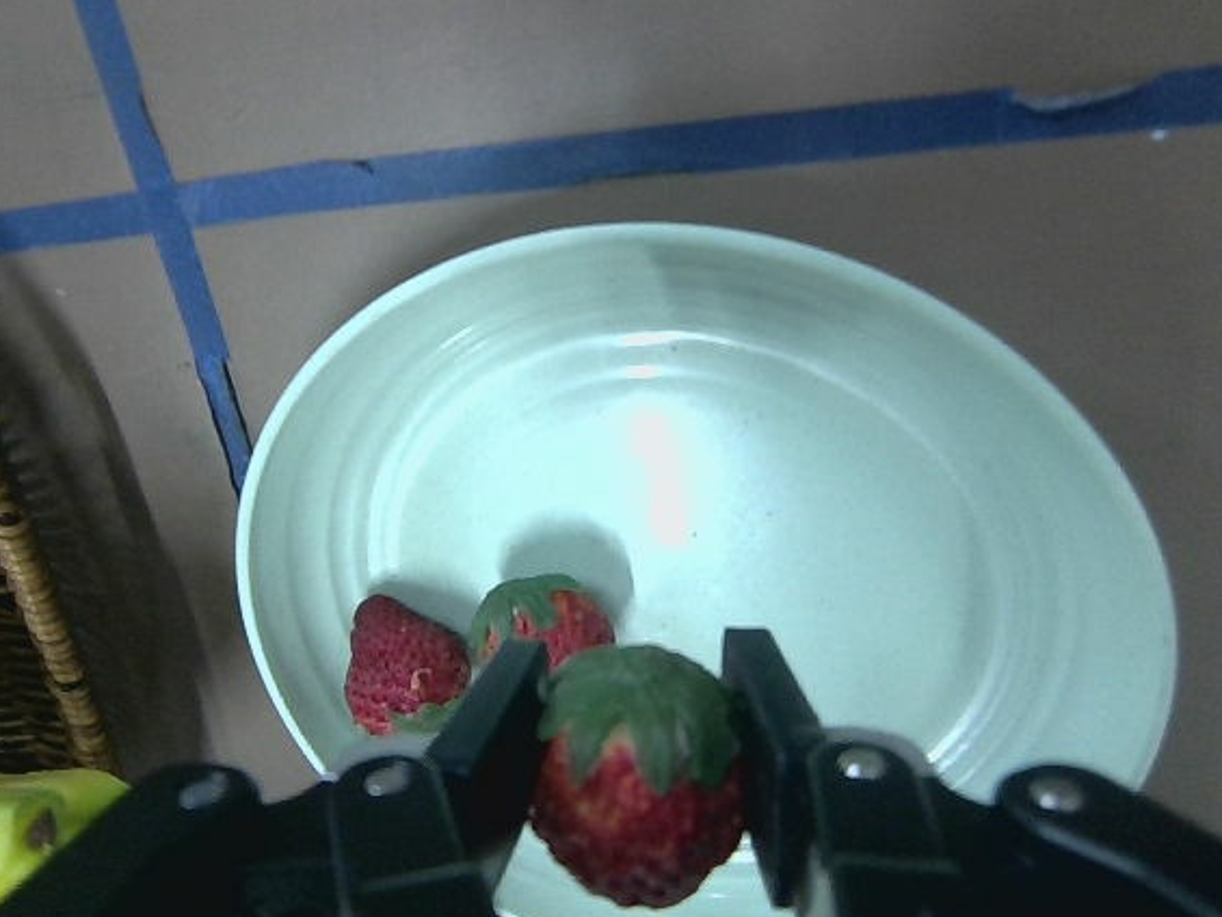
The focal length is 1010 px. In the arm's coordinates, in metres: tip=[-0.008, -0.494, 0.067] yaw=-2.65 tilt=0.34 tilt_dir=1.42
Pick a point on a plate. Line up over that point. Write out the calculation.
Plate: pixel (736, 429)
Spot straight below the gripper: (630, 684)
Gap right in the image ≈ 0.012 m
Gap up in the image ≈ 0.013 m
Image right, in the arm's axes = (cos(yaw), sin(yaw)) = (cos(-2.65), sin(-2.65)) = (-0.882, -0.472)
Image up, in the arm's axes = (-sin(yaw), cos(yaw)) = (0.472, -0.882)
Move = gap right · image right + gap up · image up = 0.012 · (-0.882, -0.472) + 0.013 · (0.472, -0.882) = (-0.004, -0.017) m
New position = tip + move = (-0.008, -0.494) + (-0.004, -0.017) = (-0.012, -0.511) m
Distance to move = √((-0.004)² + (-0.017)²) = 0.017 m
Lined up already (within 0.02 m)? 0.017 < 0.02, so yes
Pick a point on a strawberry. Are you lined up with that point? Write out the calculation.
Strawberry: pixel (639, 786)
Spot straight below the gripper: (630, 684)
Gap right in the image ≈ 0.006 m
Gap up in the image ≈ 0.009 m (measured in the arm's xy plane; from this camera angle, the point appears below the landing spot)
Image right, in the arm's axes = (cos(yaw), sin(yaw)) = (cos(-2.65), sin(-2.65)) = (-0.882, -0.472)
Image up, in the arm's axes = (-sin(yaw), cos(yaw)) = (0.472, -0.882)
Move = gap right · image right + gap up · image up = 0.006 · (-0.882, -0.472) + 0.009 · (0.472, -0.882) = (-0.001, -0.011) m
New position = tip + move = (-0.008, -0.494) + (-0.001, -0.011) = (-0.009, -0.505) m
Distance to move = √((-0.001)² + (-0.011)²) = 0.011 m
Lined up (within 0.02 m)? 0.011 < 0.02, so yes
